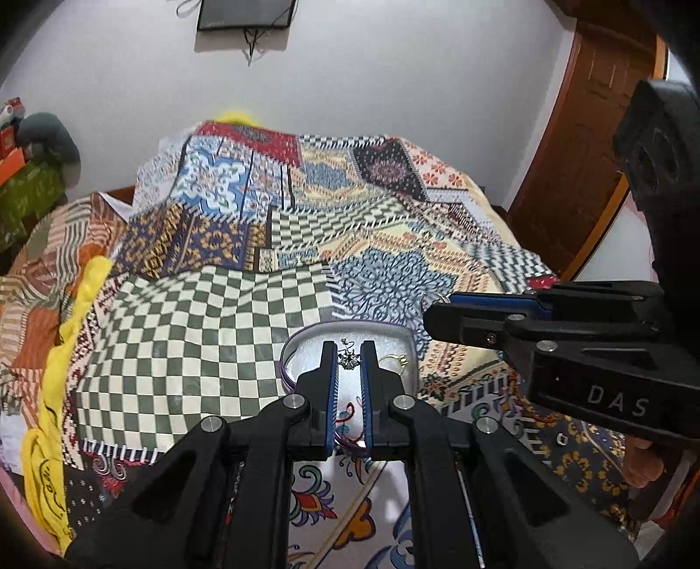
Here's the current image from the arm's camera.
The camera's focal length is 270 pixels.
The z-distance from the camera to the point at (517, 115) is 137.1 cm.
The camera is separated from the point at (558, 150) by 134.2 cm.
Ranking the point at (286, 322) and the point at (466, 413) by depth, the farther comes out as the point at (286, 322).
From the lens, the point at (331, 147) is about 65.1 cm away.
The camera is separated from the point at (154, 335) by 17.4 cm.
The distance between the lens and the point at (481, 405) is 16.3 cm.
